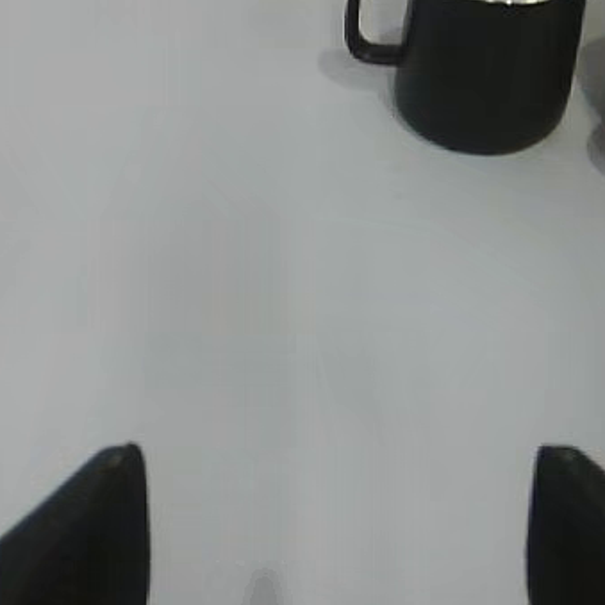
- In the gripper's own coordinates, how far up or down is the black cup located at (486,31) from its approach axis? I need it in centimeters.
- up: 3.2 cm
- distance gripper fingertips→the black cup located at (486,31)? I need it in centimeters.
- approx. 32.2 cm
